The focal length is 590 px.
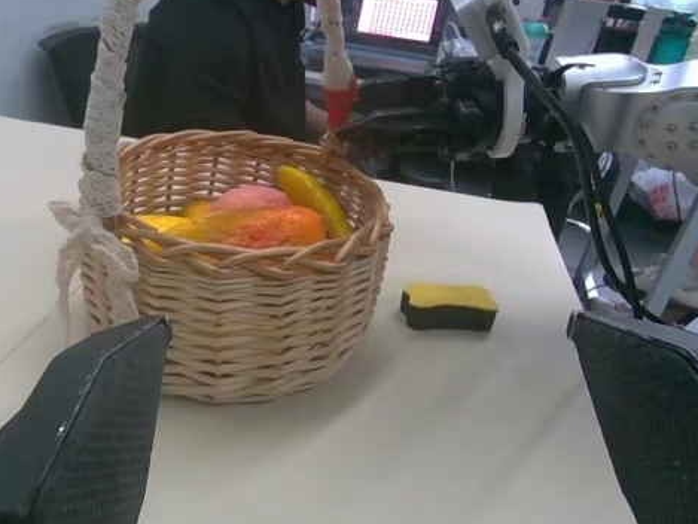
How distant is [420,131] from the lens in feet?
1.258

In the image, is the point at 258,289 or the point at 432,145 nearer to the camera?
the point at 258,289

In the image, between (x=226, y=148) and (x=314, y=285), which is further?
(x=226, y=148)

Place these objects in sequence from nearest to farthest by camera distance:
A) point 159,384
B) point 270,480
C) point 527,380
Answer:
1. point 159,384
2. point 270,480
3. point 527,380

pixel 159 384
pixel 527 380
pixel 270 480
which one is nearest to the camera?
pixel 159 384

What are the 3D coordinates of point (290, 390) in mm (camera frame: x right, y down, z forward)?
(-33, 73, 328)

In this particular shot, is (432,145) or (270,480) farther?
(432,145)

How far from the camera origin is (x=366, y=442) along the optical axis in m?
0.311

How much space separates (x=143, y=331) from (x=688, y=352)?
7.5cm

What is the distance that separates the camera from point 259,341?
29.7 centimetres

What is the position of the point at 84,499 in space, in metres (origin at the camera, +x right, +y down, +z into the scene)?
(-0.030, 0.027, 0.062)

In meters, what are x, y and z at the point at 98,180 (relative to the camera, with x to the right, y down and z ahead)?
(-0.113, -0.037, 0.260)

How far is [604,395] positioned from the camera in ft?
0.304

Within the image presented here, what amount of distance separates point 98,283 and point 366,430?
6.44 inches

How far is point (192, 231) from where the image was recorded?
34.0 cm

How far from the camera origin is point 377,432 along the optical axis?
31.9cm

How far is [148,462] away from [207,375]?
0.226m

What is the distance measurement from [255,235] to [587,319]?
0.262 metres

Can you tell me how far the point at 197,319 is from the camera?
283 mm

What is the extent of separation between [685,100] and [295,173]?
240mm

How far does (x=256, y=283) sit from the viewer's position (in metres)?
0.276

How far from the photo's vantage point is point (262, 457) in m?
0.289

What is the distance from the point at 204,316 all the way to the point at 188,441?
0.066m
